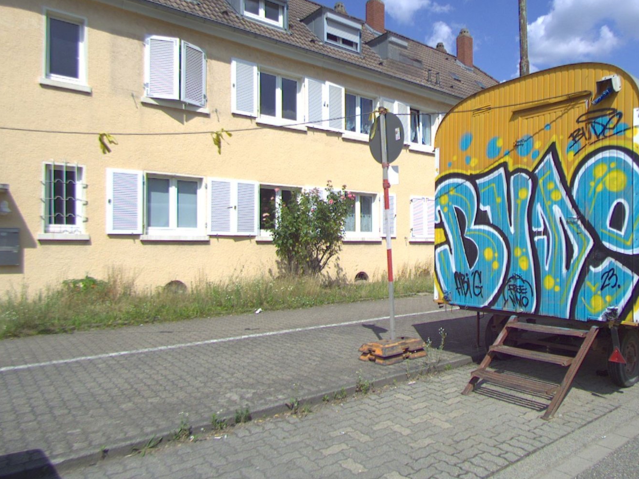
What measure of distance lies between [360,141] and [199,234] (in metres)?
5.36

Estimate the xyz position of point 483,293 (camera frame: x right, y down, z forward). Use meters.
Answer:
(1.86, 0.59, 5.24)

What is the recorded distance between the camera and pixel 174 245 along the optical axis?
1115 cm

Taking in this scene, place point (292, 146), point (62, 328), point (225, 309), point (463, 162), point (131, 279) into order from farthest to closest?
point (292, 146)
point (131, 279)
point (225, 309)
point (62, 328)
point (463, 162)

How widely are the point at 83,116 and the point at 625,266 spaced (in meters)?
10.0

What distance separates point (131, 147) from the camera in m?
10.7

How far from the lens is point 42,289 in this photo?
31.9ft

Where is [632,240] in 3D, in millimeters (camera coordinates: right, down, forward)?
(2752, 10, 3946)

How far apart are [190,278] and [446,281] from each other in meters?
7.22

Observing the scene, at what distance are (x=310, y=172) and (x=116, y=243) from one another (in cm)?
515

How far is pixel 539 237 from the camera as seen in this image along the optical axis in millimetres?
4501

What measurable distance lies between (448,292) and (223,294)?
18.0 ft

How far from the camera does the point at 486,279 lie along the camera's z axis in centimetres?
520

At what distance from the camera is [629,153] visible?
157 inches

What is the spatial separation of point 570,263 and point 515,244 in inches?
23.9

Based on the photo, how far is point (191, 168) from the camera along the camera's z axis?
11.4 m

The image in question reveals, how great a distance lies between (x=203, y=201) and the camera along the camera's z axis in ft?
37.9

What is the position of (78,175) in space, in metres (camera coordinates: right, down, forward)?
(-4.86, -1.25, 10.25)

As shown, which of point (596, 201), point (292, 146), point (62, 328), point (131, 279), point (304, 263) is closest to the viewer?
point (596, 201)

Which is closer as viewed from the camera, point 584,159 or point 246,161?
point 584,159

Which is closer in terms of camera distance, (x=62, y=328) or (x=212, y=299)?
(x=62, y=328)

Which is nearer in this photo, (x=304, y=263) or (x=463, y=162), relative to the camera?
(x=463, y=162)

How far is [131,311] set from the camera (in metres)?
8.26
